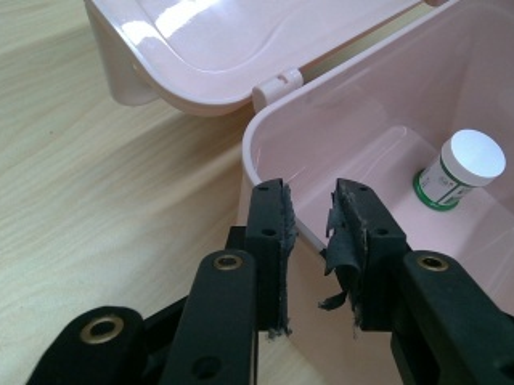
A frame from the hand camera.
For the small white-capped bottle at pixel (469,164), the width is 3.2cm.
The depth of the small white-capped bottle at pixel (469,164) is 23.1cm.
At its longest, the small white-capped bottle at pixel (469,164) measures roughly 6.4cm.
